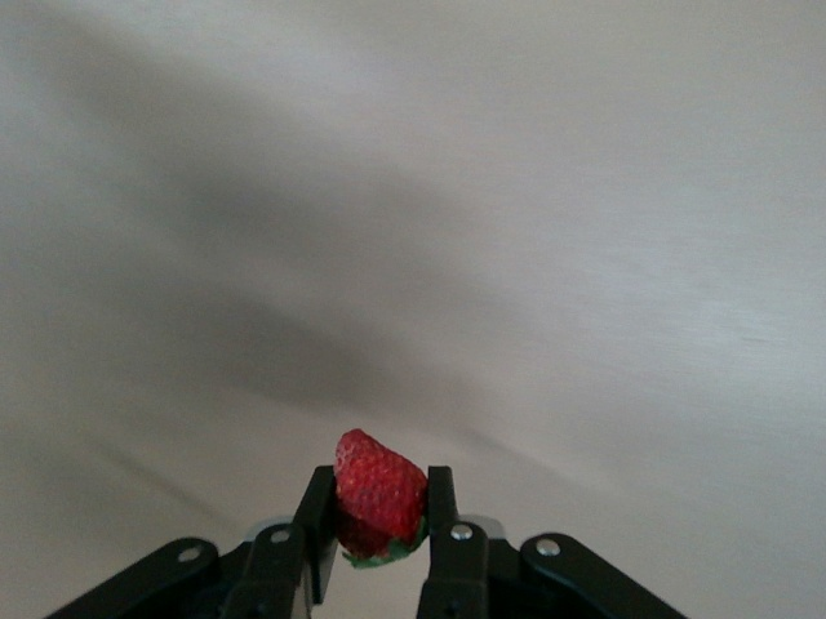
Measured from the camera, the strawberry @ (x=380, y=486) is 13.3 cm away.
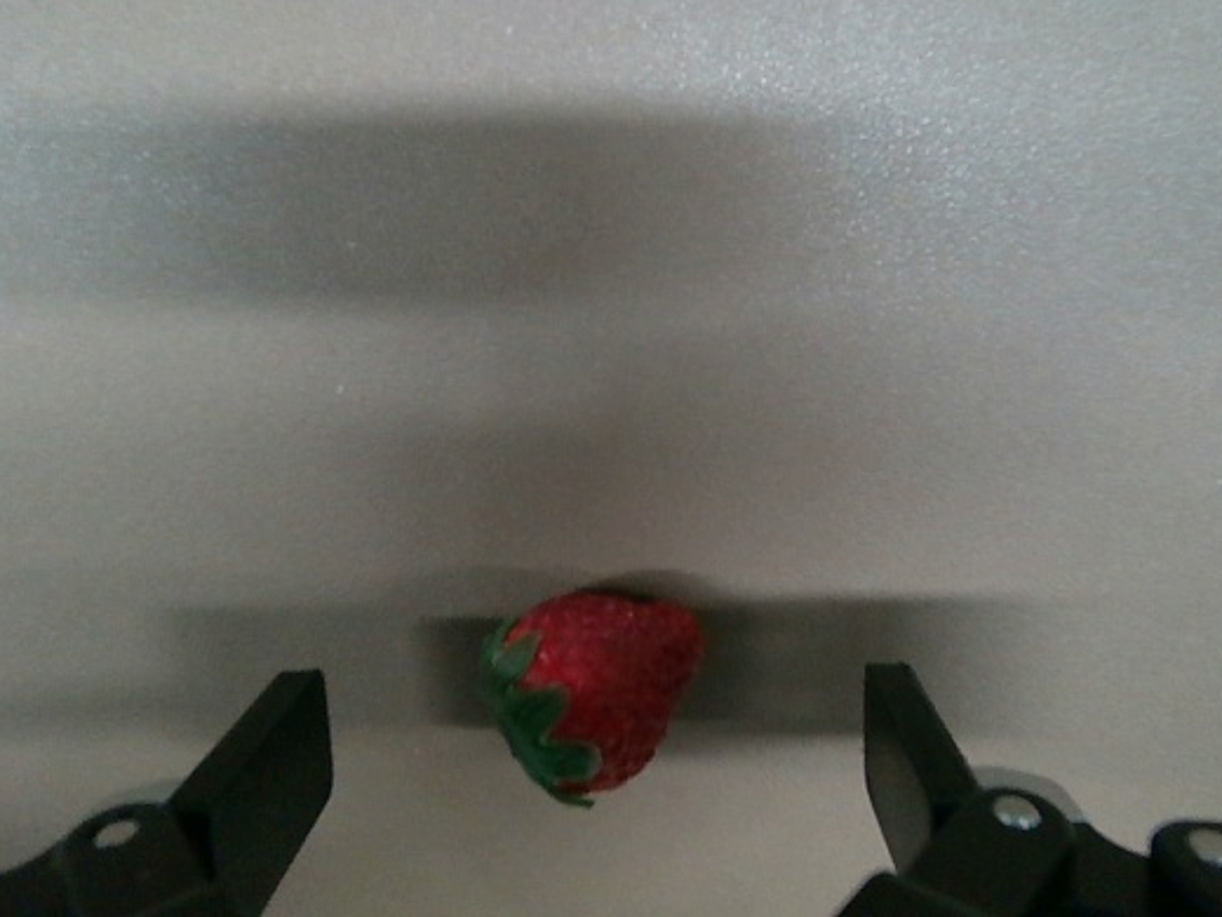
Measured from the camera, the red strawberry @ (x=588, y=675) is 14.1 cm away.
